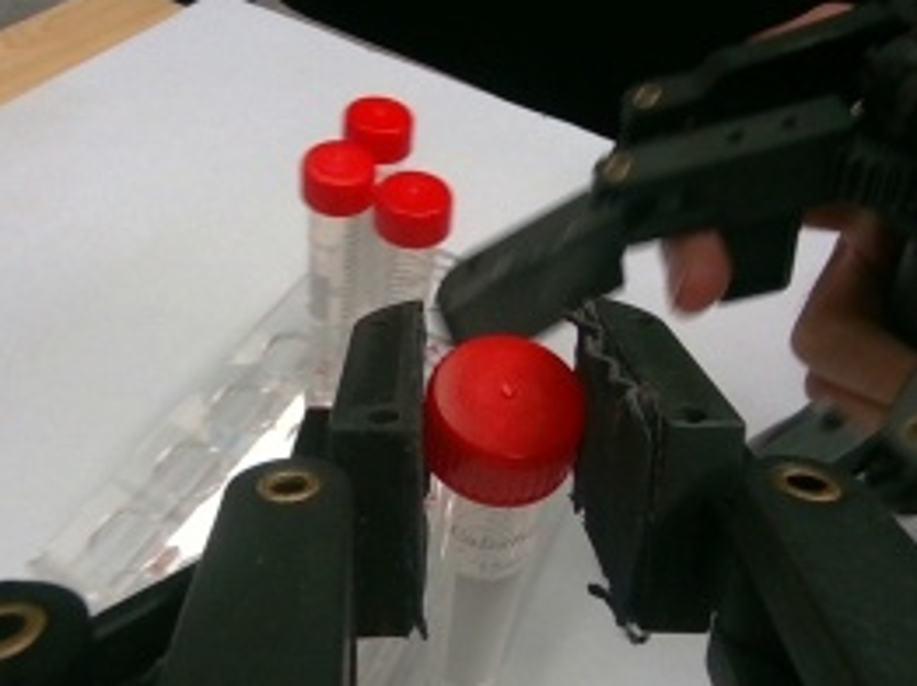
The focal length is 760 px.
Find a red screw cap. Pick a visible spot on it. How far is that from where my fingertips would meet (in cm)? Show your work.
Where the fingertips would meet: at (495, 392), depth ≈ 11.4 cm
Red screw cap: at (334, 162), depth ≈ 20.4 cm
Forward = object depth − fingertip depth = 20.4 − 11.4 = 9.0 cm
Right of the fingertips ≈ -3.5 cm
Down from the fingertips ≈ -5.6 cm
Straight-line distance = √(forward² + right² + down²) = √(9.0² + (-3.5)² + (-5.6)²) = 11.2 cm
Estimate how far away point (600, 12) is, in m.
0.926
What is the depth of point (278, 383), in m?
0.311
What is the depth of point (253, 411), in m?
0.301
